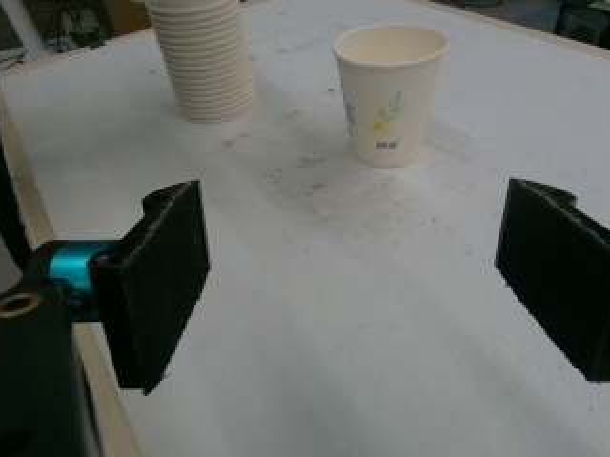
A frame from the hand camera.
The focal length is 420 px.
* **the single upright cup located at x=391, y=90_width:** 0.06 m
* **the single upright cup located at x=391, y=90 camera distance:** 0.26 m
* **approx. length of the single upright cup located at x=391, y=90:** 0.10 m
